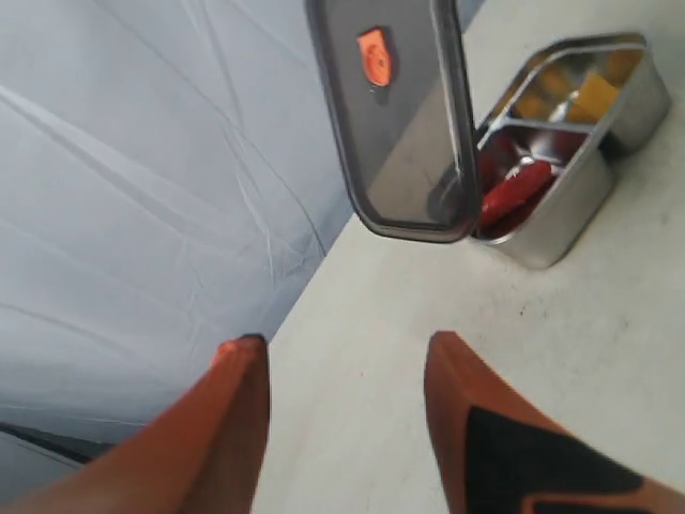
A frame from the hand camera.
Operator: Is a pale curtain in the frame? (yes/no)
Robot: Yes
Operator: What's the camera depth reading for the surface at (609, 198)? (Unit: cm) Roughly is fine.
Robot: Its depth is about 45 cm.
